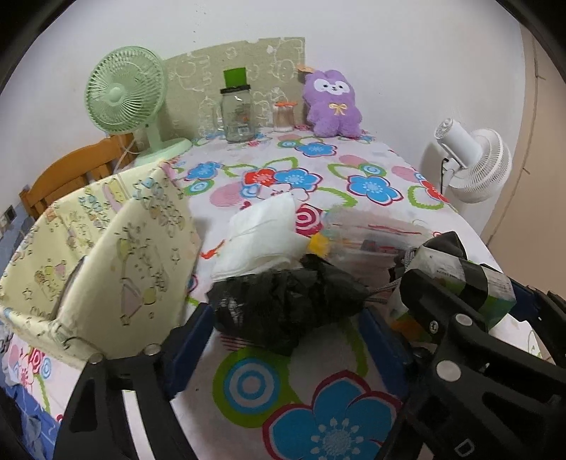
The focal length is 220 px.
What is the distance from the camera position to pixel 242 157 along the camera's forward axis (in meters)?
0.389

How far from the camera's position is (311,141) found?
0.440 metres

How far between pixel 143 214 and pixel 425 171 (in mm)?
896

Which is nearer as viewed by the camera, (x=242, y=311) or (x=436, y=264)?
(x=436, y=264)

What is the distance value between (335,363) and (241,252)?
10.7 cm

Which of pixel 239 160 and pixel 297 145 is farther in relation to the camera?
pixel 297 145

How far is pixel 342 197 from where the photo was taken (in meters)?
0.265

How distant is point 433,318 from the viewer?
66 millimetres

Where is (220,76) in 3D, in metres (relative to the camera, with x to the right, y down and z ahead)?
(-0.181, -0.477, 0.448)

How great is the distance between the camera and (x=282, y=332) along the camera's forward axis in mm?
118

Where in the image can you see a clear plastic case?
(371, 233)

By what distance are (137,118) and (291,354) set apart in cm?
51.9

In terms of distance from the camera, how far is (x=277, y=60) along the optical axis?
0.431 metres

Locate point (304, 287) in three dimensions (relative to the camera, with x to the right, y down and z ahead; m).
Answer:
(0.011, 0.023, 0.120)

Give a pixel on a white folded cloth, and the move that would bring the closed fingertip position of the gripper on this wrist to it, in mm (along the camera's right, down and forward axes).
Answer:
(261, 233), offset (-18, -46, 36)

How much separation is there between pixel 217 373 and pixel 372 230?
0.147 meters

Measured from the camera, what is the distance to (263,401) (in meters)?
0.111

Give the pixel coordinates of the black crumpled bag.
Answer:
[283,304]

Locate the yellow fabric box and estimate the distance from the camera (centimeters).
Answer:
[105,255], 7.8 centimeters

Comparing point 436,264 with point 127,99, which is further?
point 127,99

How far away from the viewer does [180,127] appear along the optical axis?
538 mm
